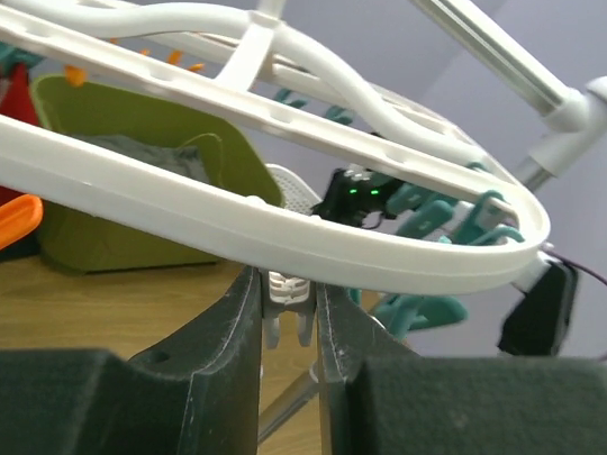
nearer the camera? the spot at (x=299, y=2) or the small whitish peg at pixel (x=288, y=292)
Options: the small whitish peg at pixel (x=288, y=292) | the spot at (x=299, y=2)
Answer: the small whitish peg at pixel (x=288, y=292)
